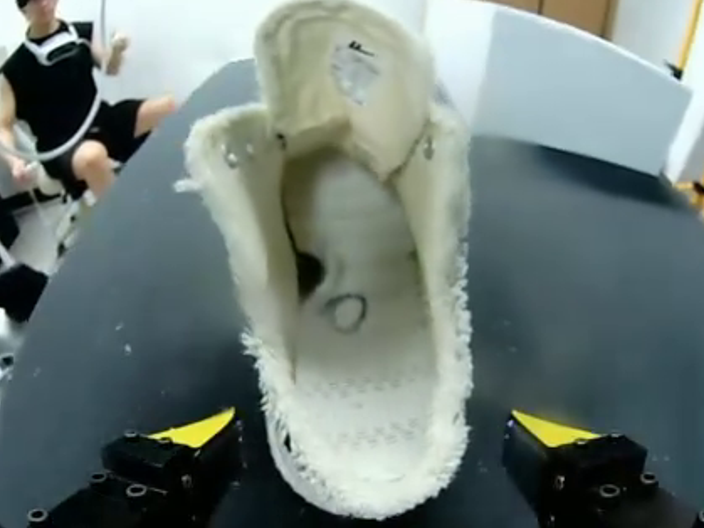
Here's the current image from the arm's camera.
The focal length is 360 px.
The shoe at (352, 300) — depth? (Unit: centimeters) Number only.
17.6
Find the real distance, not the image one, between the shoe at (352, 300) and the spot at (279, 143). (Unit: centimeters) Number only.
8.5
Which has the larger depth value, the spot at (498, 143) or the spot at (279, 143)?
spot at (498, 143)
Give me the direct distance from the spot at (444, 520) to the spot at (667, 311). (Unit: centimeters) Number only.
22.0
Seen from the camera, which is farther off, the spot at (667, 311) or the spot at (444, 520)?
spot at (667, 311)
